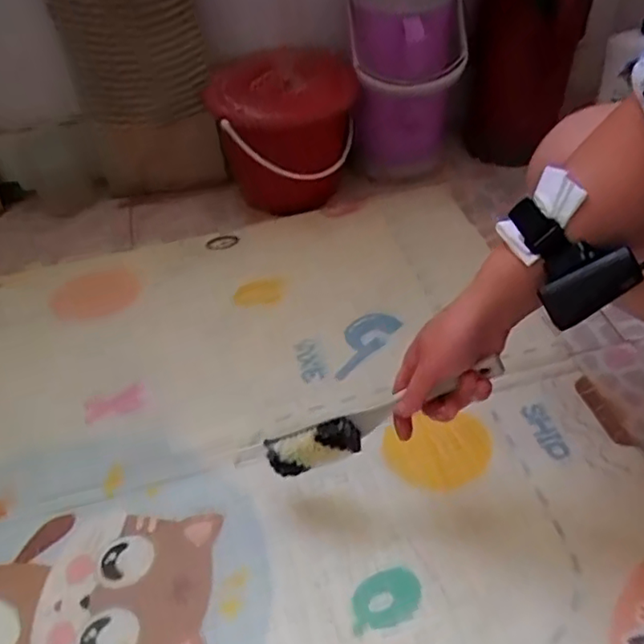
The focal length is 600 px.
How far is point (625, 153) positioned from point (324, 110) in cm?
59.0

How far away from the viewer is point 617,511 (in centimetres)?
59.9

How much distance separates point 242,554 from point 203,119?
0.759 metres

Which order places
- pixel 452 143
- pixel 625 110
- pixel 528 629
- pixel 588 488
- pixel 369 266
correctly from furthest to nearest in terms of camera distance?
pixel 452 143, pixel 369 266, pixel 588 488, pixel 528 629, pixel 625 110

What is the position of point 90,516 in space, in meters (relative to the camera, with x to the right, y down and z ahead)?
(-0.240, 0.202, 0.632)

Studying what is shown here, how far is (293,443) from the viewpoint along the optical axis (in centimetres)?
55.9

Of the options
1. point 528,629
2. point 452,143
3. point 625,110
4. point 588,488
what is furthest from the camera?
point 452,143

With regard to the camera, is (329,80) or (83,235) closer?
(329,80)

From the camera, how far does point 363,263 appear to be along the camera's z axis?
91.3 centimetres

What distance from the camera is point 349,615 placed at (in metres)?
0.538

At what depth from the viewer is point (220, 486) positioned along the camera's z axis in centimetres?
64.6

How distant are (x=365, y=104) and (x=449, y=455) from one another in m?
0.593

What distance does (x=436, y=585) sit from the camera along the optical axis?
0.549m

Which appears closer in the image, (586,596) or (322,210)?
(586,596)

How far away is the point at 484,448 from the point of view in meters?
0.654

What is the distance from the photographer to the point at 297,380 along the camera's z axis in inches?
29.22

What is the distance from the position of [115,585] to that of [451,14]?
0.810 meters

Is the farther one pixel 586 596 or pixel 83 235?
pixel 83 235

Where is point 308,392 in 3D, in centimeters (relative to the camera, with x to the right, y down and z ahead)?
(-1.6, 8.5, 72.5)

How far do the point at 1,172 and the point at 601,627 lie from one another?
1.155m

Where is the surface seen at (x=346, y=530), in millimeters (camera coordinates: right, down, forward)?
(24, 206, 595)

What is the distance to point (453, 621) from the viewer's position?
0.530m

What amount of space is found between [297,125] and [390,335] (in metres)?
0.361
